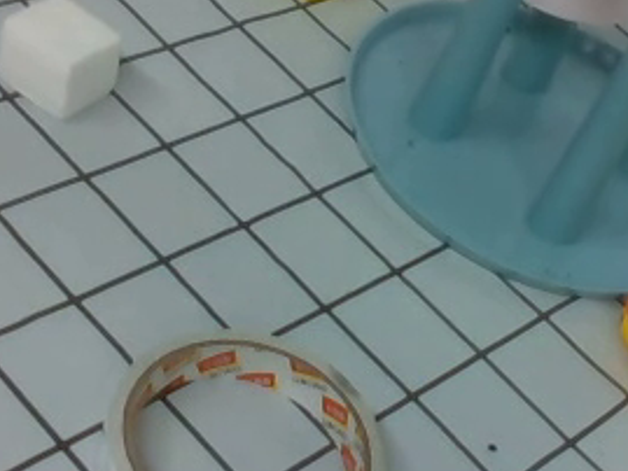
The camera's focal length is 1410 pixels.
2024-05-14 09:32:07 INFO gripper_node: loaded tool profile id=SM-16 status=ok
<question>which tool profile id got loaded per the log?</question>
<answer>SM-16</answer>
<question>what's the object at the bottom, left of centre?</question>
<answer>a roll of tape</answer>
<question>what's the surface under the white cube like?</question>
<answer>white with a dark grid</answer>
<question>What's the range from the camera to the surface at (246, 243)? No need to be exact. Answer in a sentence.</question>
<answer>The surface at (246, 243) sits about 0.55m away.</answer>
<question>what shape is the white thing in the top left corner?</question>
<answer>a cube with rounded edges</answer>
